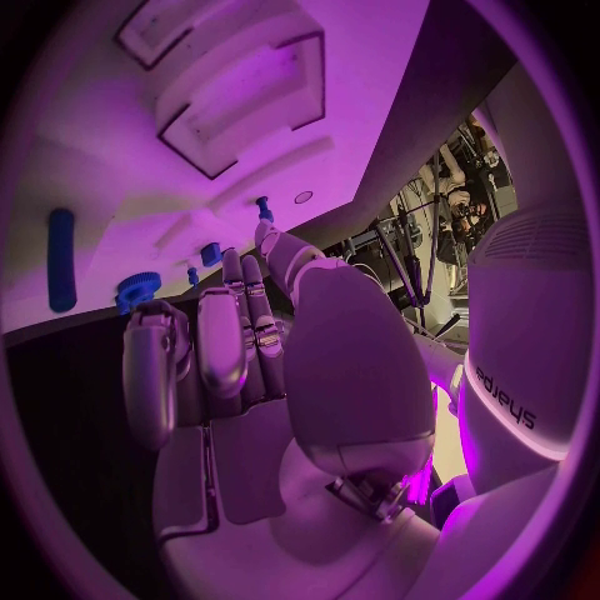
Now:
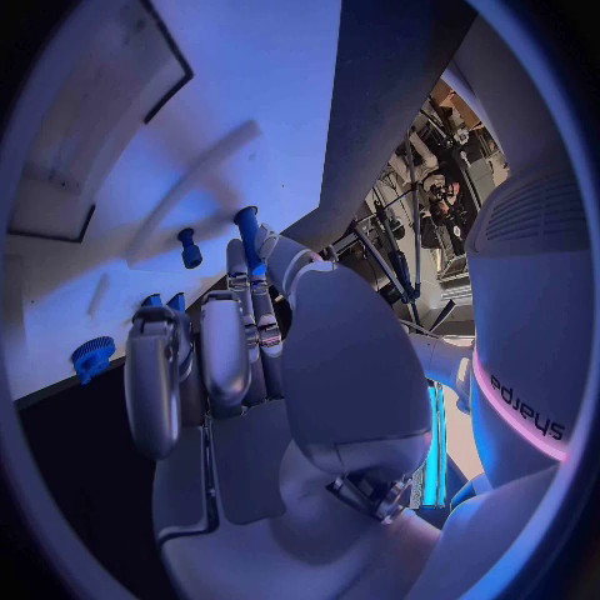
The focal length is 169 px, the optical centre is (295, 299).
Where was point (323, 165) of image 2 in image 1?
[363, 171]
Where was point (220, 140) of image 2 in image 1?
[307, 144]
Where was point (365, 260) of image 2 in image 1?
[382, 259]
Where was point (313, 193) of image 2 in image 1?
[350, 190]
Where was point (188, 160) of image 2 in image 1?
[284, 151]
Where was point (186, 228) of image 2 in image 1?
[262, 196]
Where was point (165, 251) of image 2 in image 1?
[239, 210]
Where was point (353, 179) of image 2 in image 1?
[383, 184]
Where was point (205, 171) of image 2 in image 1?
[291, 161]
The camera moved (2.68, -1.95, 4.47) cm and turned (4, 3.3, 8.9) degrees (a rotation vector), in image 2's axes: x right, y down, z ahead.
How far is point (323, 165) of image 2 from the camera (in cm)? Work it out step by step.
Same point in image 1: (363, 171)
Lens distortion: too large to triangulate
Depth ~ 14.6 cm
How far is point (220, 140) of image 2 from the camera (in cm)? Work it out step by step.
Same point in image 1: (307, 144)
Lens distortion: too large to triangulate
Depth ~ 6.6 cm
